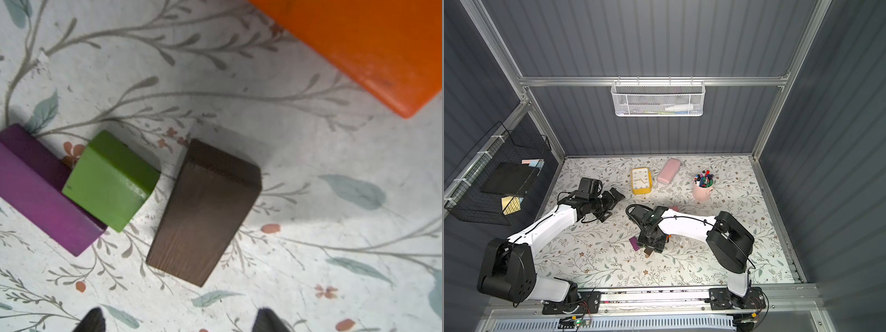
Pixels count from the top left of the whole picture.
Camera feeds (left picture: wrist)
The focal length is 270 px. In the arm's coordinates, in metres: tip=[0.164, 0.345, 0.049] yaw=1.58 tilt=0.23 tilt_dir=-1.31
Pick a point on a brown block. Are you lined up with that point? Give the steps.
Brown block: at (204, 213)
Where the gripper would land: (200, 263)
Error right in the picture ≈ 0.000 m
Error up in the picture ≈ 0.026 m
Picture right, in the arm's axes = (cos(yaw), sin(yaw)) = (cos(1.58), sin(1.58)) = (-0.009, 1.000)
Picture up, in the arm's axes = (-sin(yaw), cos(yaw)) = (-1.000, -0.009)
Move = error right × picture right + error up × picture up = 0.000 × (-0.009, 1.000) + 0.026 × (-1.000, -0.009) = (-0.026, 0.000) m
New position = tip + move = (0.164, 0.345) + (-0.026, 0.000) = (0.138, 0.345) m
Length of the move = √((-0.026)² + 0.000²) = 0.026 m
Lined up (within 0.02 m)? 0.026 ≥ 0.02, so no
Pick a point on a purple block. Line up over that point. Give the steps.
Purple block: at (38, 189)
Where the gripper would land: (200, 263)
Error right in the picture ≈ -0.073 m
Error up in the picture ≈ 0.027 m
Picture right, in the arm's axes = (cos(yaw), sin(yaw)) = (cos(1.58), sin(1.58)) = (-0.009, 1.000)
Picture up, in the arm's axes = (-sin(yaw), cos(yaw)) = (-1.000, -0.009)
Move = error right × picture right + error up × picture up = -0.073 × (-0.009, 1.000) + 0.027 × (-1.000, -0.009) = (-0.026, -0.073) m
New position = tip + move = (0.164, 0.345) + (-0.026, -0.073) = (0.138, 0.272) m
Length of the move = √((-0.026)² + (-0.073)²) = 0.077 m
Already lined up (within 0.02 m)? 0.077 ≥ 0.02, so no
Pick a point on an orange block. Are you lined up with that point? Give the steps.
Orange block: at (369, 17)
Where the gripper would land: (200, 263)
Error right in the picture ≈ 0.039 m
Error up in the picture ≈ 0.090 m
Picture right, in the arm's axes = (cos(yaw), sin(yaw)) = (cos(1.58), sin(1.58)) = (-0.009, 1.000)
Picture up, in the arm's axes = (-sin(yaw), cos(yaw)) = (-1.000, -0.009)
Move = error right × picture right + error up × picture up = 0.039 × (-0.009, 1.000) + 0.090 × (-1.000, -0.009) = (-0.090, 0.038) m
New position = tip + move = (0.164, 0.345) + (-0.090, 0.038) = (0.074, 0.383) m
Length of the move = √((-0.090)² + 0.038²) = 0.098 m
Lined up (within 0.02 m)? 0.098 ≥ 0.02, so no
